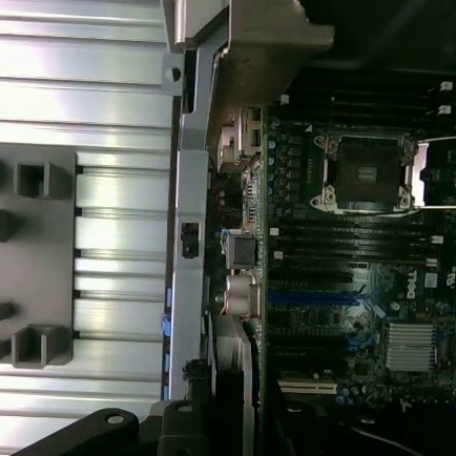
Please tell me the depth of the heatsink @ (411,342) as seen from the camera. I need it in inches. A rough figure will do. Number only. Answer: 15
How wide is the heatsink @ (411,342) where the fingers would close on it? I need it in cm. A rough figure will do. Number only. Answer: 4
